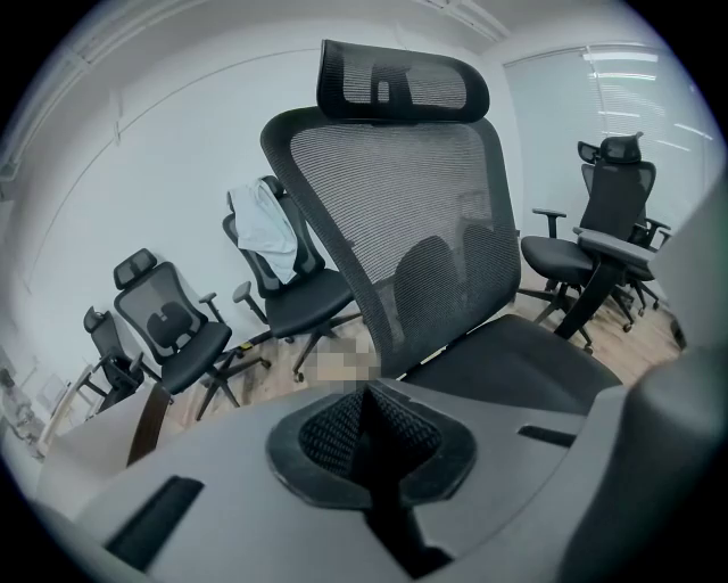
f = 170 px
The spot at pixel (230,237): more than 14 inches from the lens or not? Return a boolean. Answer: True
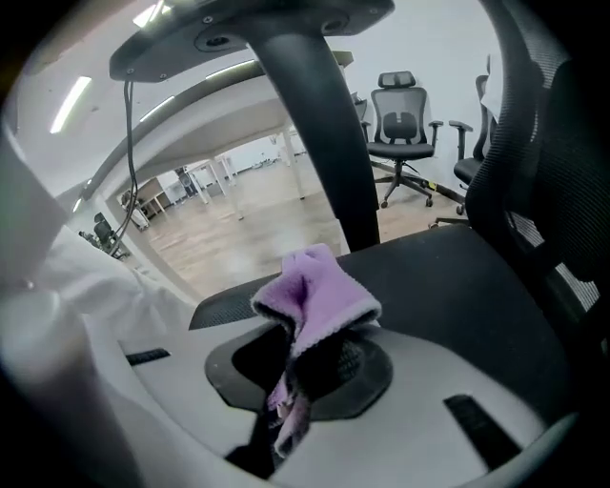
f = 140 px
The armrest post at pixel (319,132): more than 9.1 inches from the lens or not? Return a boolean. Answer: False
